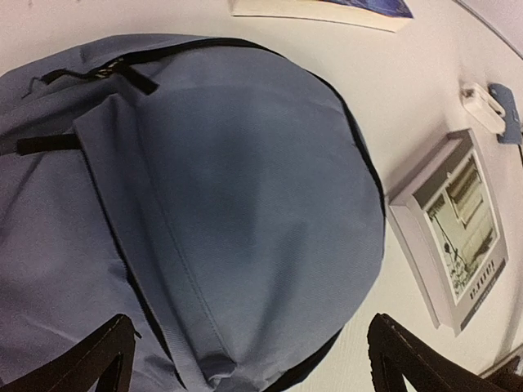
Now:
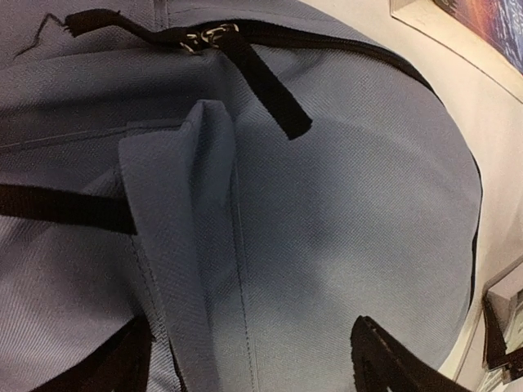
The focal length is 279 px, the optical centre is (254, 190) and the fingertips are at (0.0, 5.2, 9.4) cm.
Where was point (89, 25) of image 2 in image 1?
[53, 77]
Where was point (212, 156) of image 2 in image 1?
[119, 115]
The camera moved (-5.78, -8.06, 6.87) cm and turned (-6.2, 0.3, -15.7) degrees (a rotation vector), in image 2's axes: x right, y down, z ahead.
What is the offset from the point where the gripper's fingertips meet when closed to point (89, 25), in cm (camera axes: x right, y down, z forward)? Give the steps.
Same point in image 1: (53, 77)
Lens distortion: too large to triangulate
Depth ≈ 7.8 cm
Right of the camera ≈ -6.1 cm
Down from the camera ≈ -6.1 cm
Offset = (right, down, depth) − fingertips = (-6.1, -6.1, 7.8) − (0.0, 5.2, 9.4) = (-6.1, -11.3, -1.6) cm
Between the fingers? no
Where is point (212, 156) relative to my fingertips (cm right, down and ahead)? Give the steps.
Same point in image 1: (119, 115)
Lens distortion: too large to triangulate
Depth ≈ 9.7 cm
Right of the camera = (x − centre x) × depth / focal length = (212 − 254) × 9.7 / 279 = -1.5 cm
Down from the camera = (y − centre y) × depth / focal length = (156 − 190) × 9.7 / 279 = -1.2 cm
Offset = (right, down, depth) − fingertips = (-1.5, -1.2, 9.7) − (0.0, 5.2, 9.4) = (-1.5, -6.4, 0.3) cm
Between the fingers? no
